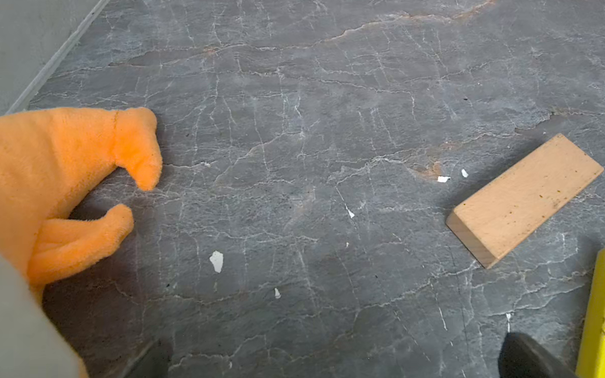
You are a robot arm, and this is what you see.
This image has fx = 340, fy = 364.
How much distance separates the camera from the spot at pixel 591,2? Somewhere near 27.7 cm.
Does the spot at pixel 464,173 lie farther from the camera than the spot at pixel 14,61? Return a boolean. false
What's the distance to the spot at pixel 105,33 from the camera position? Around 27.2 cm.
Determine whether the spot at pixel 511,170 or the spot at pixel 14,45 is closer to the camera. That would be the spot at pixel 511,170.
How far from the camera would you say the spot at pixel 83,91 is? It's roughly 23.8 cm from the lens.
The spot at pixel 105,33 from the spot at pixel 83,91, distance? I'd say 6.2 cm.
